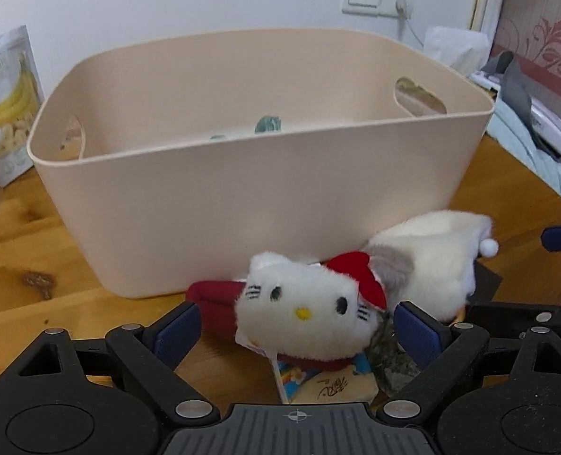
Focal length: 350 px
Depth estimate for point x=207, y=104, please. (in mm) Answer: approx. 327 mm
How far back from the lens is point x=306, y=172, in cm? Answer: approx. 16.7 cm
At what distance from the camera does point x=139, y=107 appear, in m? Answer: approx. 0.302 m
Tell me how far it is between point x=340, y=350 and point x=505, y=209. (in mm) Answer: approx. 278 mm
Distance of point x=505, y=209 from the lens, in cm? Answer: approx. 30.5 cm
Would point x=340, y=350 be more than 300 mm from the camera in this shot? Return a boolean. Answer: false
